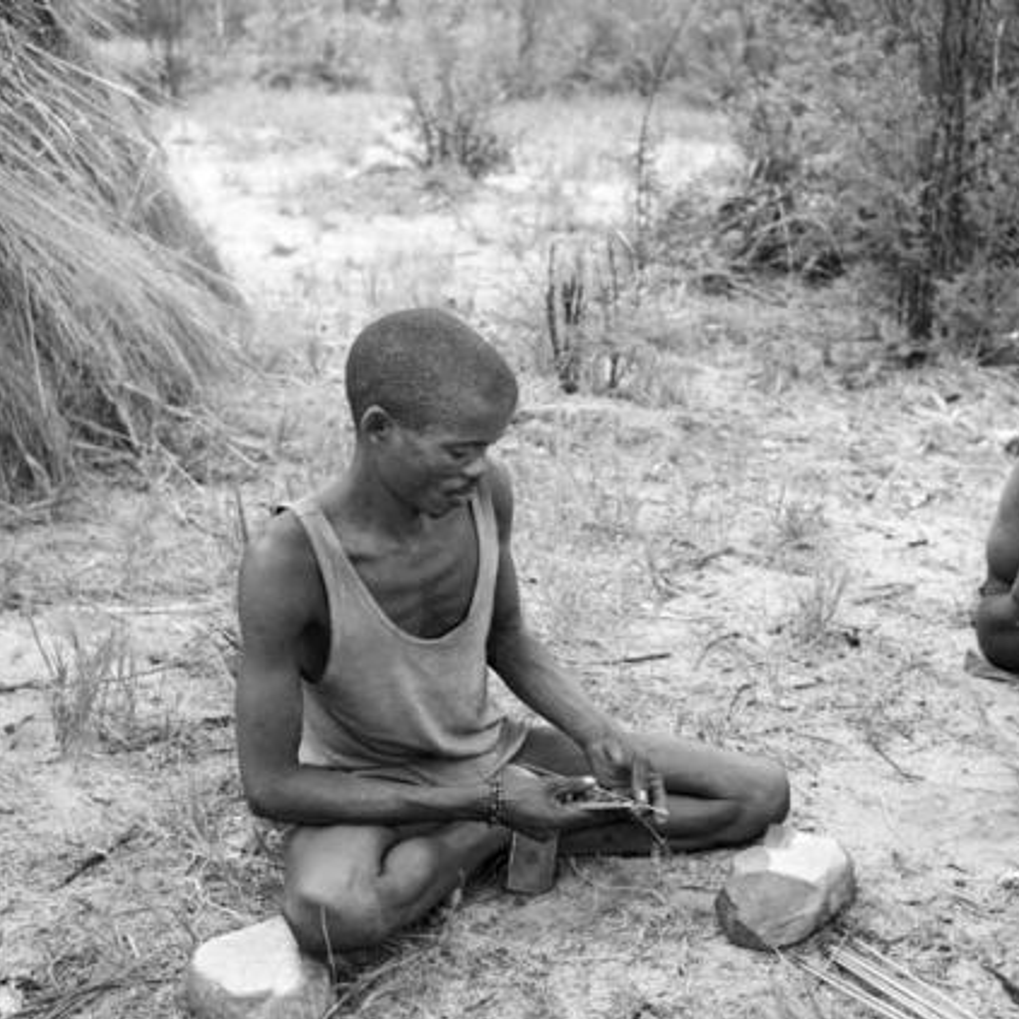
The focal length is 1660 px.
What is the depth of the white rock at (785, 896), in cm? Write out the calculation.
Edge pixels: (716, 895), (856, 894)
True size ≈ 23.5 cm
Size in the image = √((856 - 716)² + (895 - 894)²) = 140 px
Depth = focal length · true size / size in the image = 1660 · 23.5 / 140 = 278.6 cm
